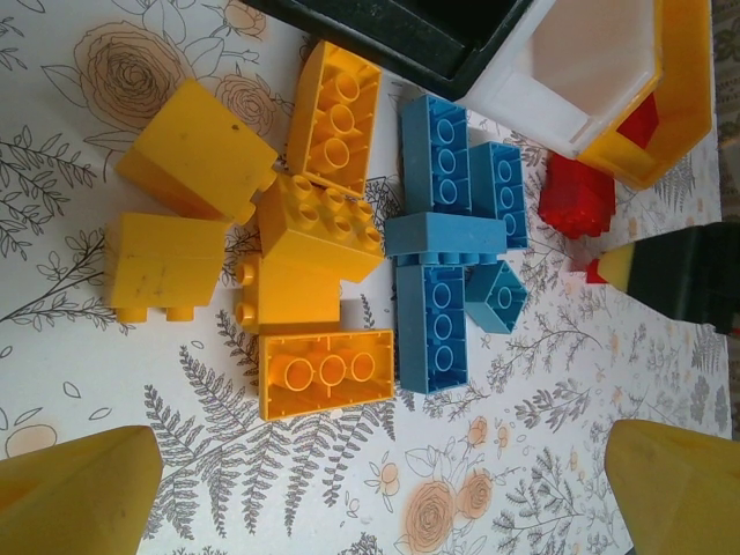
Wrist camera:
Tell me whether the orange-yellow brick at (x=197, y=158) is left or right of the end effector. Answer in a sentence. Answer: Horizontally, the orange-yellow brick at (x=197, y=158) is offset from the gripper to the left.
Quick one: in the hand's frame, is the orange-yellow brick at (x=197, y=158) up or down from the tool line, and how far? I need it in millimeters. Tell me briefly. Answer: Move 43 mm up.
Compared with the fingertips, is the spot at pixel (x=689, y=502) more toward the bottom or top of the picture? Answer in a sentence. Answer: The spot at pixel (x=689, y=502) is closer to the bottom edge than the fingertips.
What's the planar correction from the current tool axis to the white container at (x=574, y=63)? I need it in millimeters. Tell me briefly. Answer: The gripper should go 136 mm right and 71 mm up.
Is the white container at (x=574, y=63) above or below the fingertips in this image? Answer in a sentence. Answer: In the image, the white container at (x=574, y=63) is above the fingertips.
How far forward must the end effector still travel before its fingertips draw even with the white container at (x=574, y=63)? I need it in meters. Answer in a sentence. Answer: Along the gripper's pointing direction, the white container at (x=574, y=63) lies ahead of the fingertips by 0.274 m.
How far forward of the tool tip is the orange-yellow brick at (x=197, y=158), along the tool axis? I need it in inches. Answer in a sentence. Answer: Moving straight along its axis, the tool tip reaches the level of the orange-yellow brick at (x=197, y=158) after 3.1 in.
